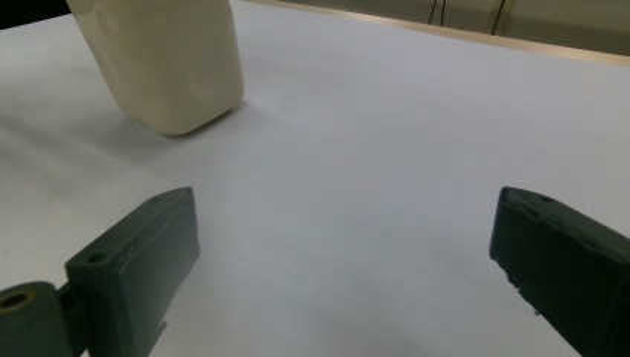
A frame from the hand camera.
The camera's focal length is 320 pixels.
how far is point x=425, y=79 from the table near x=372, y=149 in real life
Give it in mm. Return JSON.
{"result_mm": 121}
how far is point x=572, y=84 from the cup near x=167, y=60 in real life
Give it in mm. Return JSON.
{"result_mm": 328}
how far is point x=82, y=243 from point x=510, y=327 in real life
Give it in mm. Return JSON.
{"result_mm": 203}
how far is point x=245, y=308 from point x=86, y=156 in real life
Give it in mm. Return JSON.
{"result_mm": 168}
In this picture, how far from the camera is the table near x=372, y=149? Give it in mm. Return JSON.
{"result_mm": 219}
